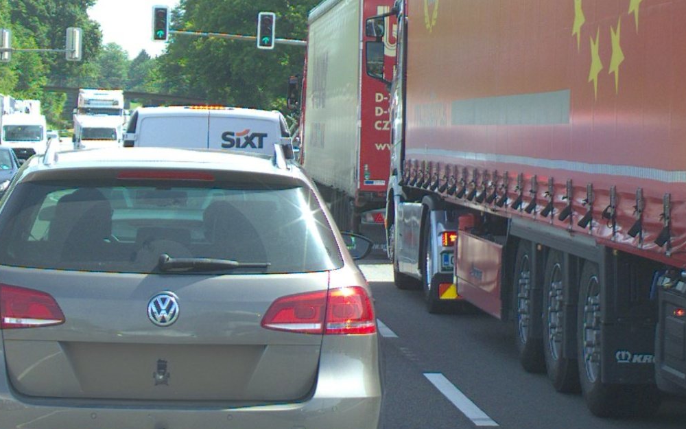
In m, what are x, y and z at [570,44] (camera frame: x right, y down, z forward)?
(1.39, -1.03, 14.39)

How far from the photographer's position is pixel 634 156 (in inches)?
474

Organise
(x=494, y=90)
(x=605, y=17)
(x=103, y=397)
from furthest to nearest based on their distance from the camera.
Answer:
(x=494, y=90)
(x=605, y=17)
(x=103, y=397)

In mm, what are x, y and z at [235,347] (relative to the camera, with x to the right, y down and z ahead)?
(-385, 473, 8424)

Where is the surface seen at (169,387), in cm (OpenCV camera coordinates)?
(-62, 61, 836)

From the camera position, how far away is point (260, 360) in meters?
8.44

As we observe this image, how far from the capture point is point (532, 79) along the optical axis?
52.7 ft

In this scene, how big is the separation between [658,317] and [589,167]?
127 centimetres

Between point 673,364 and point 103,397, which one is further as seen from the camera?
point 673,364

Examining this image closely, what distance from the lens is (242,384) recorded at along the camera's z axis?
8463 millimetres

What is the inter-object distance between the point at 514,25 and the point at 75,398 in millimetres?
9032

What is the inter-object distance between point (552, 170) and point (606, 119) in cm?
193

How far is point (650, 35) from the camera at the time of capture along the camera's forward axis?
38.5 feet

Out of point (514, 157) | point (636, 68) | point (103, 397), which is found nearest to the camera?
point (103, 397)

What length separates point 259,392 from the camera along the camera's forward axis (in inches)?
333

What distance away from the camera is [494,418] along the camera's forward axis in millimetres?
13166

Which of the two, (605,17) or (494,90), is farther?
(494,90)

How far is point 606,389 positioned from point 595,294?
837 mm

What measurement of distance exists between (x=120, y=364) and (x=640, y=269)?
15.9 ft

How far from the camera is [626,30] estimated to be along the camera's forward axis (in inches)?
491

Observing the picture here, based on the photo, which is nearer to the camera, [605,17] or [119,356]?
[119,356]

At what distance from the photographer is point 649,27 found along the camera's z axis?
11731 mm

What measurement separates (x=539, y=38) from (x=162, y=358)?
7550 millimetres
